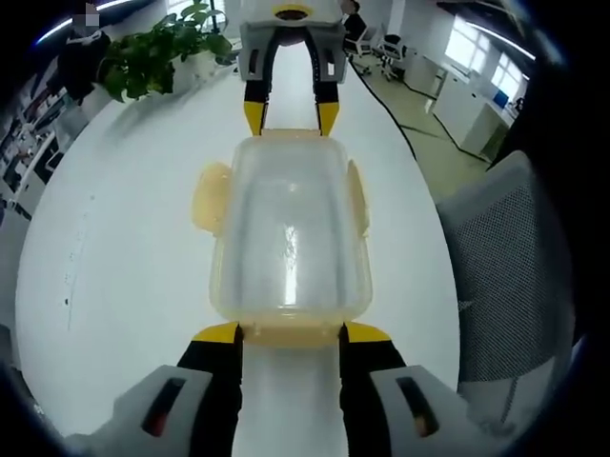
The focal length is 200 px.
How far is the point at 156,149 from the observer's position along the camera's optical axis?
0.933 feet

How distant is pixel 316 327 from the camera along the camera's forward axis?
107 millimetres

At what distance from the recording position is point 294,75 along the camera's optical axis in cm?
43.5

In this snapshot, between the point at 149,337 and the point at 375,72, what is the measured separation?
399.5 centimetres

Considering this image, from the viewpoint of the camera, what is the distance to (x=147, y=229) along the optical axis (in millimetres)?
209

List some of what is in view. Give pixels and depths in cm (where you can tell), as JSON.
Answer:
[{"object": "side latches", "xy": [211, 197], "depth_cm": 13.1}, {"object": "clear container", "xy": [290, 232]}, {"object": "white table", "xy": [124, 276]}]

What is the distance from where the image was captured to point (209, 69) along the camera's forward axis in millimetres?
382

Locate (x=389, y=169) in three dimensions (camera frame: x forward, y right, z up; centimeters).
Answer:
(27.2, 13.3, 8.9)

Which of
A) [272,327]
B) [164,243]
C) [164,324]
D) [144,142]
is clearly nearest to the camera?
[272,327]

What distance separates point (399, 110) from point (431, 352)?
2.50 m

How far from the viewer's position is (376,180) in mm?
259

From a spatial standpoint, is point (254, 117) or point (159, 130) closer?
point (254, 117)

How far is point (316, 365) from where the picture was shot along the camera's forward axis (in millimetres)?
153

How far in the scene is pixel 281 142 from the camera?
197 millimetres

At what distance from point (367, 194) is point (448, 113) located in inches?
102.55

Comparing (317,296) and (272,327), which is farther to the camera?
(317,296)

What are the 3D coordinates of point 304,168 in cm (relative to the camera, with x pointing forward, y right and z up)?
(20.8, 0.5, 6.4)

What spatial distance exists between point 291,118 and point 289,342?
339mm
